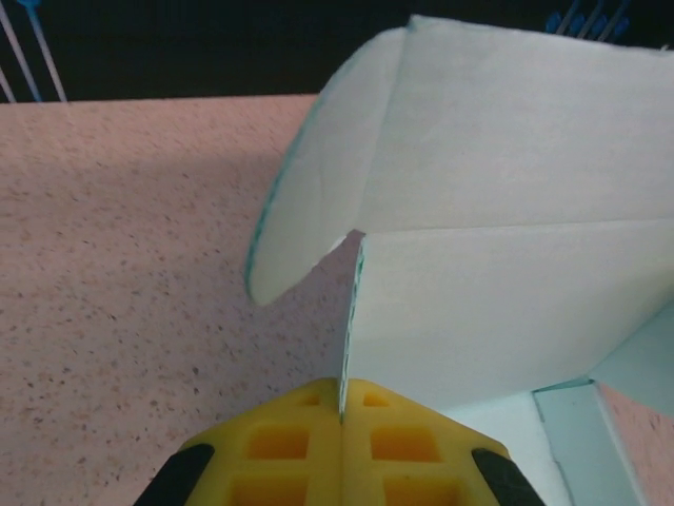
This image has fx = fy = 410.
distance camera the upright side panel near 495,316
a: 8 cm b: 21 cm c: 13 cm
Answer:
c: 13 cm
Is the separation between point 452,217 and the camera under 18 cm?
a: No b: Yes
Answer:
b: Yes
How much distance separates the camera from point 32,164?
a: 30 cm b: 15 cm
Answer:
a: 30 cm
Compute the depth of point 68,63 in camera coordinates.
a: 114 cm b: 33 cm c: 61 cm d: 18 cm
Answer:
b: 33 cm
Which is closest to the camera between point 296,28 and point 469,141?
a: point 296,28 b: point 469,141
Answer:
b: point 469,141
